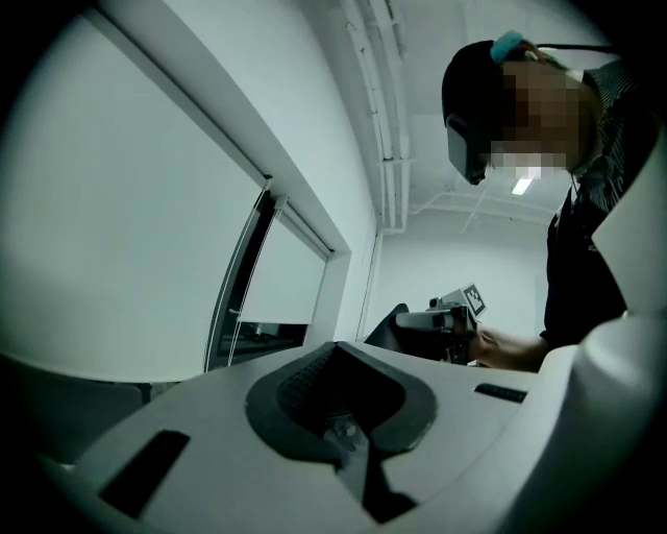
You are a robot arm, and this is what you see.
What's the spatial distance between the surface at (336, 326) and the surface at (228, 342) (inches)? Tell me briefly. Answer: roughly 30.4 in
Which is nearest the camera out of the surface at (294, 309) and the surface at (187, 252)? Tell me briefly. Answer: The surface at (187, 252) is closer.
Which is the more distant of the surface at (336, 331) and the surface at (228, 342)? Tell me briefly. Answer: The surface at (336, 331) is the more distant one.
dist the surface at (294, 309) to the surface at (207, 341) (inches)? Tell me briefly. Answer: Just about 21.6 in.
Can you see whether the surface at (191, 293) or the surface at (336, 326) is farther from the camera? Tell me briefly. Answer: The surface at (336, 326) is more distant.
What depth would a depth sensor at the camera report for the surface at (207, 341) (inches)? Tell me briefly. Answer: 18.7 in.
